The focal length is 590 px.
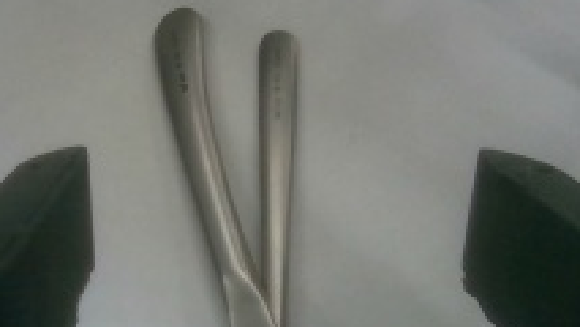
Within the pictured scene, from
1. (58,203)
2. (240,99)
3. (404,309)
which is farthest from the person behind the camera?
(240,99)

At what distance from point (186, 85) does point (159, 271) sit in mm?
65

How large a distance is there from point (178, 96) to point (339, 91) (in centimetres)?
5.4

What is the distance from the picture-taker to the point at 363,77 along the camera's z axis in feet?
0.667

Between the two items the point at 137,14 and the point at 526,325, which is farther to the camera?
the point at 137,14

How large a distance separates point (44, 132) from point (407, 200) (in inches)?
4.81

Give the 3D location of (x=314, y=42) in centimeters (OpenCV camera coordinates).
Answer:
(0.8, -4.3, 21.1)

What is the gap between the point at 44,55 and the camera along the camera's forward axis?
0.212 meters

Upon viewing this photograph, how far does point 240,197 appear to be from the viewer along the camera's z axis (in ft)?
0.605

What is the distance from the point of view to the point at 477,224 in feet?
0.325

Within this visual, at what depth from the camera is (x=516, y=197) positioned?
8.9 cm

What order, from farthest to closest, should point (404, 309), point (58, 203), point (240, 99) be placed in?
point (240, 99) > point (404, 309) > point (58, 203)

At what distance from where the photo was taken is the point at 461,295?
169mm

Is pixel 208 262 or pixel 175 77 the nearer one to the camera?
pixel 208 262

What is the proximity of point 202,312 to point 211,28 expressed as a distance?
0.338 feet

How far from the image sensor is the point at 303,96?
0.657 feet

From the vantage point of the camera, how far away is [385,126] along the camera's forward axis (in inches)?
7.65

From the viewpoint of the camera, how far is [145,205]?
7.24 inches

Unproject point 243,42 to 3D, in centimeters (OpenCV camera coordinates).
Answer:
(-1.7, -4.4, 21.2)

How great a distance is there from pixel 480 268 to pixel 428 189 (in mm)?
86

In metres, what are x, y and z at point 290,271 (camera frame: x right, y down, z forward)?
(-0.001, 0.031, 0.173)

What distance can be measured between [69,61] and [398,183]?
12.5 centimetres

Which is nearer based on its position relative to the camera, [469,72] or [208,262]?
[208,262]
